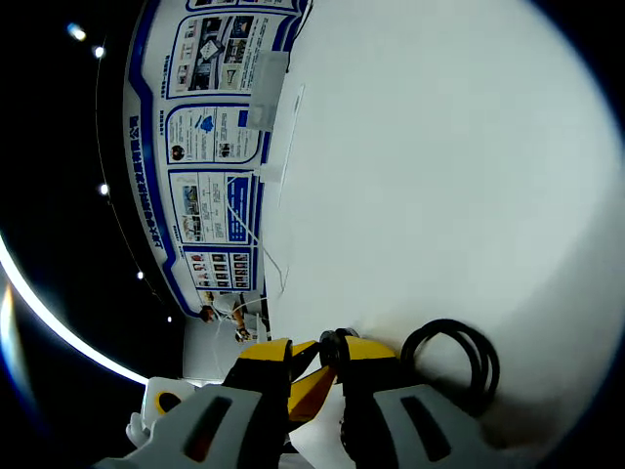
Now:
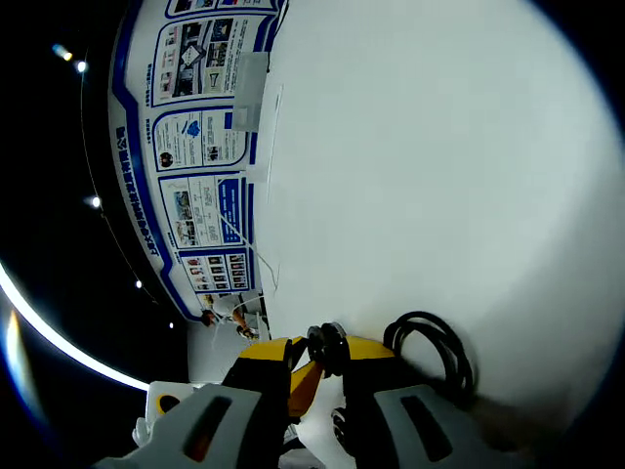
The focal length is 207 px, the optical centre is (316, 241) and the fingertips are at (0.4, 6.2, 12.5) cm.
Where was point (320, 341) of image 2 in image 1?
[334, 345]
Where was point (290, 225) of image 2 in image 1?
[305, 226]
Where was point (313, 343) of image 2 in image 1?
[327, 347]
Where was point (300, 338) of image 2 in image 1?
[313, 342]
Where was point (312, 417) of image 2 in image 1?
[319, 422]
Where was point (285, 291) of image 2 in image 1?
[293, 293]
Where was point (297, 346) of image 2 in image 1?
[308, 350]
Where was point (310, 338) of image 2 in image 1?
[323, 342]
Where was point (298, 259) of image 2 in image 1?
[312, 261]
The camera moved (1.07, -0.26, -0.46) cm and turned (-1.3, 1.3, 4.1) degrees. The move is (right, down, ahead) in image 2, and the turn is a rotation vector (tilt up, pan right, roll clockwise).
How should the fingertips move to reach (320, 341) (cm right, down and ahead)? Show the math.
Same point in image 1: (334, 345)
Lens distortion: too large to triangulate
Estimated depth ≈ 12.3 cm
Right of the camera ≈ 0.3 cm
Down from the camera ≈ 6.4 cm
From the fingertips = (right, down, depth) − fingertips = (0.3, 6.4, 12.3) − (0.4, 6.2, 12.5) = (-0.1, 0.2, -0.2) cm
Between the fingers? yes
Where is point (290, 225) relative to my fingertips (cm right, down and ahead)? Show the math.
Same point in image 1: (305, 226)
Lens distortion: small
Corrected for the turn = (305, 226) rotated by (1.3, -1.3, -4.1) degrees = (299, 222)
Shift in x = 299 − 290 = 9 px, too small to triangulate
Estimated depth ≈ 27.1 cm
Right of the camera = (x − centre x) × depth / focal length = (290 − 316) × 27.1 / 207 = -3.4 cm
Down from the camera = (y − centre y) × depth / focal length = (225 − 241) × 27.1 / 207 = -2.1 cm
From the fingertips = (right, down, depth) − fingertips = (-3.4, -2.1, 27.1) − (0.4, 6.2, 12.5) = (-3.8, -8.3, 14.6) cm
Between the fingers? no
